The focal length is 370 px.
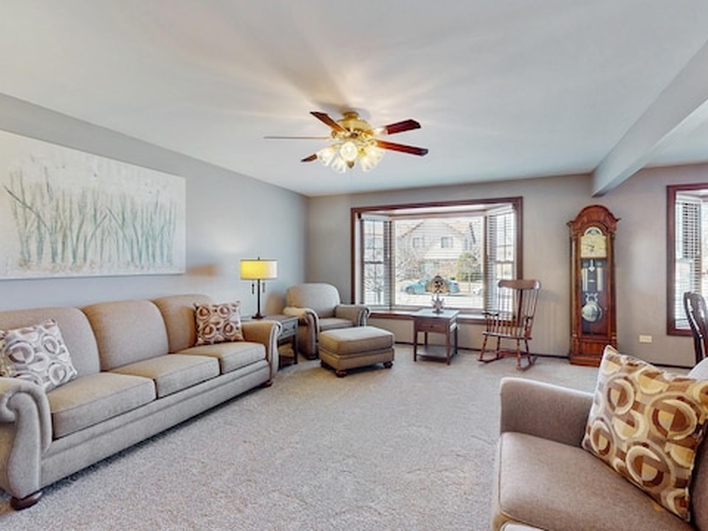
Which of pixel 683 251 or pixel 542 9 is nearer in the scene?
pixel 542 9

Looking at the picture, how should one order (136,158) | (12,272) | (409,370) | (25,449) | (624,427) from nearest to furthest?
(624,427), (25,449), (12,272), (136,158), (409,370)

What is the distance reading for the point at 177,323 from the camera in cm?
351

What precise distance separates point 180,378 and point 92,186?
1.76 m

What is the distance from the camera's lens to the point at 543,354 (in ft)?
15.6

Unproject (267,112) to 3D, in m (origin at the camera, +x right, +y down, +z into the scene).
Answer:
(-0.63, -1.13, 2.80)

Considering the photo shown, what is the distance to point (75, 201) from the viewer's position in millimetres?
3058

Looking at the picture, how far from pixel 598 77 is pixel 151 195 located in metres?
3.74

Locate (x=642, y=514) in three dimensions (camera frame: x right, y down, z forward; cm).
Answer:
(87, 75, 107)

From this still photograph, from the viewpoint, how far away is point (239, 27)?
181 centimetres

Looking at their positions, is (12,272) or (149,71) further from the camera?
(12,272)

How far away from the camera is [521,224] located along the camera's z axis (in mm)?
4843

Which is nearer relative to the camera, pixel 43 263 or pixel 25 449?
pixel 25 449

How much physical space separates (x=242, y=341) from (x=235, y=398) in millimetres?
552

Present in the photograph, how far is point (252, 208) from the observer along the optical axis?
494 cm

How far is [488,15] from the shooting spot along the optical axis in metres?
1.67

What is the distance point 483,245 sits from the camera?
529 cm

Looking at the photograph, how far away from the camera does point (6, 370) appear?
2.26 m

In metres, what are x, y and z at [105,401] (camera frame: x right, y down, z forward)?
(-1.47, 0.81, 2.29)

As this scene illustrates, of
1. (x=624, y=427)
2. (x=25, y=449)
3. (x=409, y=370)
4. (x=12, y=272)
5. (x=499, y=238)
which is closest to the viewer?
(x=624, y=427)

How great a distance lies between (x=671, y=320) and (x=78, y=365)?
575 centimetres

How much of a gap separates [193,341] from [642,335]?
4.98 metres

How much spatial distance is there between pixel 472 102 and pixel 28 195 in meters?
3.24
